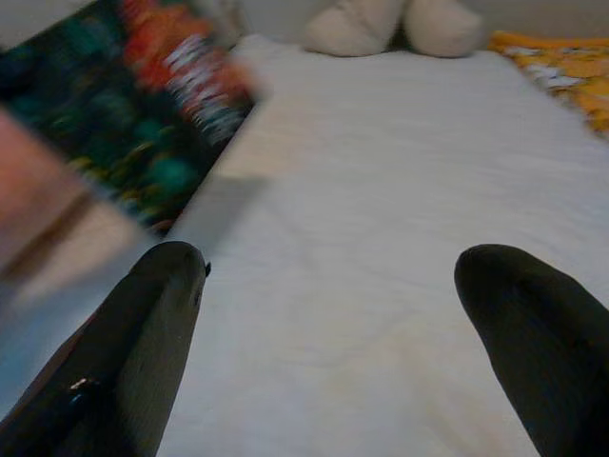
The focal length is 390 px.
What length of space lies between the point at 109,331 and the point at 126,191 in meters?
0.271

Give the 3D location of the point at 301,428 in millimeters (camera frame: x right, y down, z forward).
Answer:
(-2, 127, 241)

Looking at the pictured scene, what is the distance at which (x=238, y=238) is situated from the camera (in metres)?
0.381

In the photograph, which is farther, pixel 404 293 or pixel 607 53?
pixel 607 53

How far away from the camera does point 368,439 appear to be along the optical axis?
23.6 cm

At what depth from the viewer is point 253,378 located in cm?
26.3

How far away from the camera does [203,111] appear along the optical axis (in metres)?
0.352

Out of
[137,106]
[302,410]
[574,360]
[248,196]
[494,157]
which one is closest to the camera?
[574,360]

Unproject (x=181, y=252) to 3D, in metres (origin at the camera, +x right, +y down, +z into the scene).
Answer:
(-0.029, 0.006, 0.091)

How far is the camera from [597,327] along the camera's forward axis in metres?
0.063

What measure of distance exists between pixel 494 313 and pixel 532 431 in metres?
0.023

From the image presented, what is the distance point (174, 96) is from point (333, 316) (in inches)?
8.99

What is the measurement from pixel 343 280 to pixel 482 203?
0.214 metres

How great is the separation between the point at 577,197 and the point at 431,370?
32.5cm

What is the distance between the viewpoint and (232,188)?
1.508ft

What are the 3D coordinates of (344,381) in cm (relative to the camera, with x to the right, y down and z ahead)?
(2.8, 10.5, 26.2)

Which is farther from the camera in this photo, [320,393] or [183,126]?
[183,126]

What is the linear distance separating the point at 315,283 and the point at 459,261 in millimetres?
237

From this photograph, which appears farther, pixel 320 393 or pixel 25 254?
pixel 25 254

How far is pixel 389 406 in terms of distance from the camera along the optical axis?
0.816 feet

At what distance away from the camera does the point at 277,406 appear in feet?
0.821

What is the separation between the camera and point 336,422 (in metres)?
0.243

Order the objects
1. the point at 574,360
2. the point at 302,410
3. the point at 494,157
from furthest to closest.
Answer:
the point at 494,157 → the point at 302,410 → the point at 574,360
